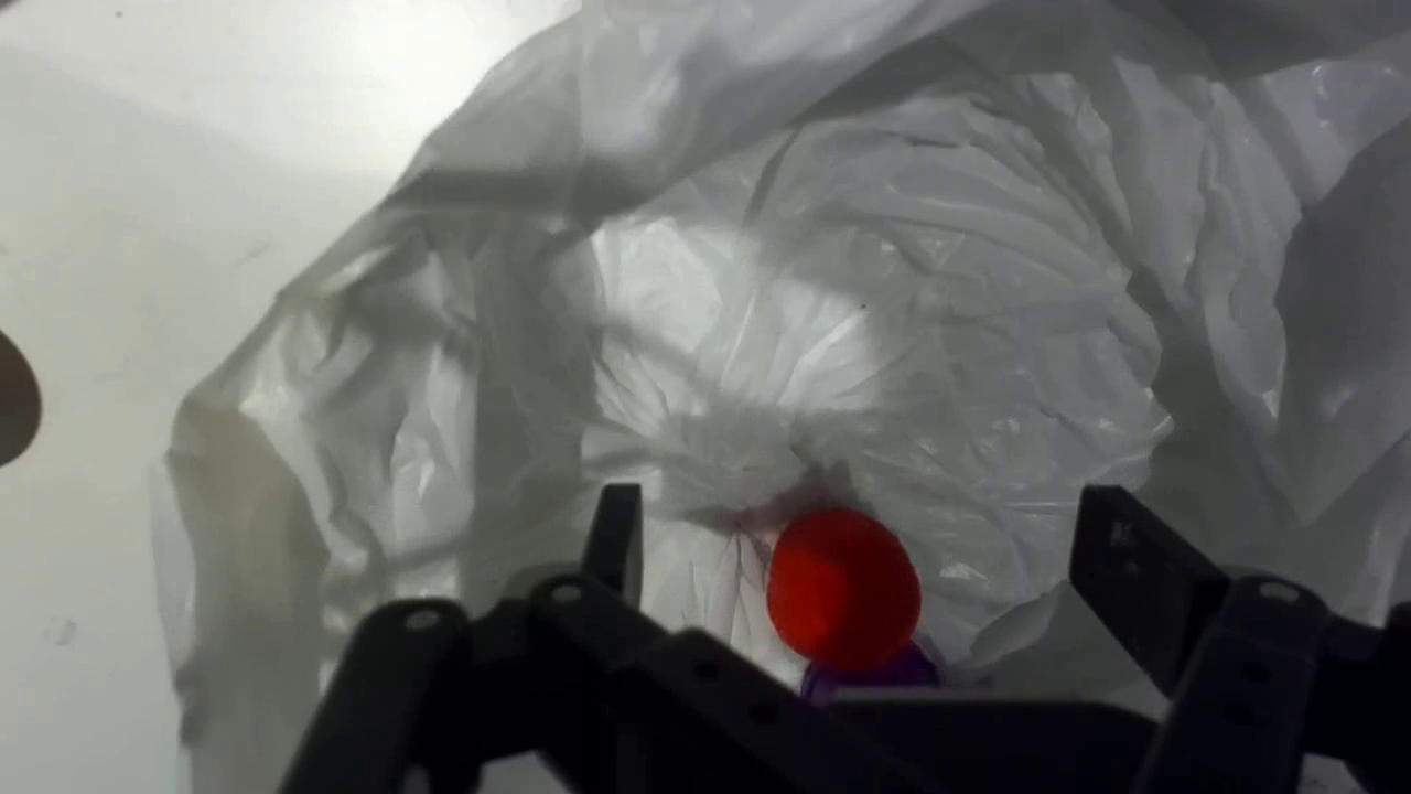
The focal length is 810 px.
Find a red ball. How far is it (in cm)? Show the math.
Location: (844, 586)
Edge pixels: (773, 554), (916, 626)
Size in the image = √((916 - 773)² + (626 - 554)²) = 160 px
Real size ≈ 4.4 cm
Depth = focal length · real size / size in the image = 810 · 4.4 / 160 = 22.3 cm
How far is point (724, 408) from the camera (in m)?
0.239
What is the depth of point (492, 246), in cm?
21.9
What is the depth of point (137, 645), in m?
0.259
